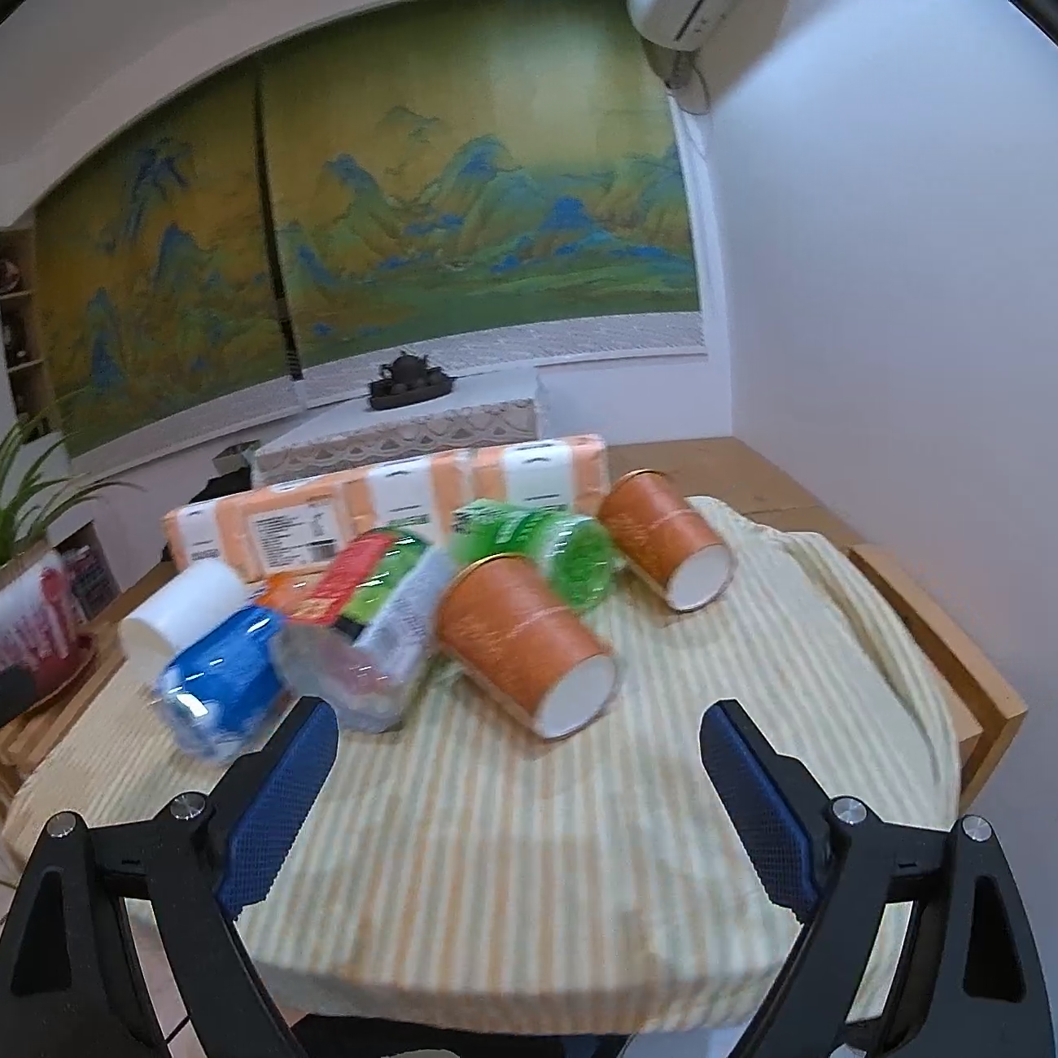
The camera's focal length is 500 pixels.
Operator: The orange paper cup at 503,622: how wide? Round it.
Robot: Around 0.06 m, I'd say.
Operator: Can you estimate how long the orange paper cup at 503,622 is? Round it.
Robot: It measures roughly 0.10 m.
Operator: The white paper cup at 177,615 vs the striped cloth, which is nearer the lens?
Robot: I'd say the striped cloth.
